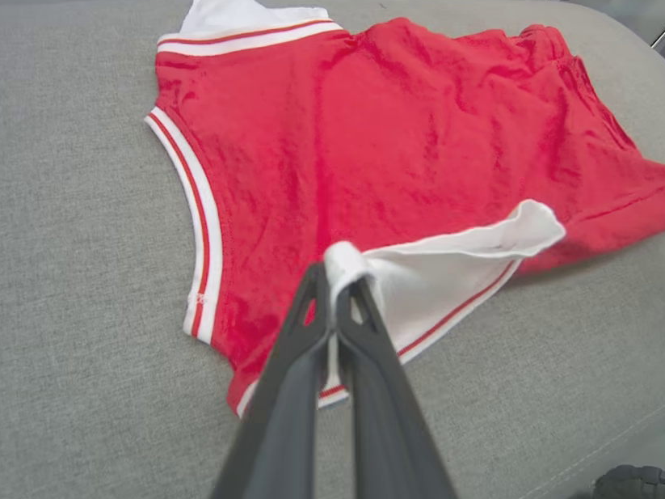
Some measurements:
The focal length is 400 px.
Depth estimate for the point at (7, 393), please. Answer: That's 7.0 inches.
Find the distance between the point at (254, 138) and the camera. Answer: It's roughly 10.8 inches from the lens.
What's the camera's distance to the point at (157, 388)? Answer: The camera is 7.7 inches from the point at (157, 388).
In terms of distance to the camera, which is greater: the point at (351, 76) or the point at (244, 188)? Answer: The point at (351, 76) is farther.
Is the point at (570, 389) nearer to the point the photo was taken from than the point at (610, 30)? Answer yes or no. Answer: Yes
Please compute the straight-line distance between the point at (157, 388) and the point at (570, 389). Answer: Around 10.0 inches, point to point.
how far away is the point at (351, 76) from the point at (244, 188) Answer: About 6.1 inches, straight-line.
